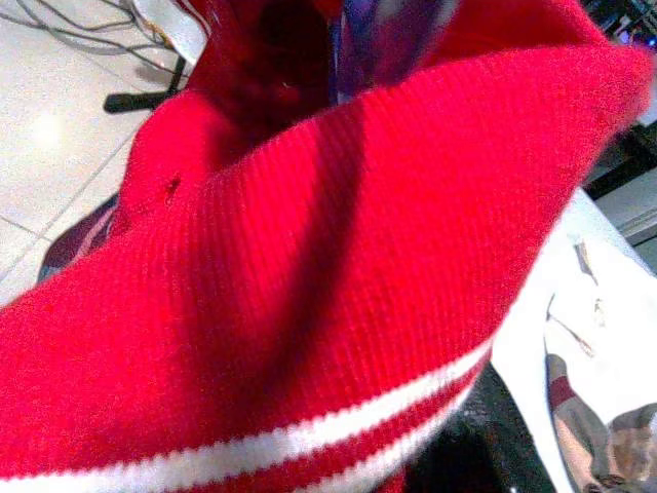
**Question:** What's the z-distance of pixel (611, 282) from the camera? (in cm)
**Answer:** 47.4 cm.

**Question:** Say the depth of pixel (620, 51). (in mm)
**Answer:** 54 mm.

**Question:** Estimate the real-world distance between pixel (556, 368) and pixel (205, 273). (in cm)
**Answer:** 37.3 cm.

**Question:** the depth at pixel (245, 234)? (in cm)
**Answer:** 5.0 cm.

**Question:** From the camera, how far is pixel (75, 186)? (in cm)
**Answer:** 88.0 cm.

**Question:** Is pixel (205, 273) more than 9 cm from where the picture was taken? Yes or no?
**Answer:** No.

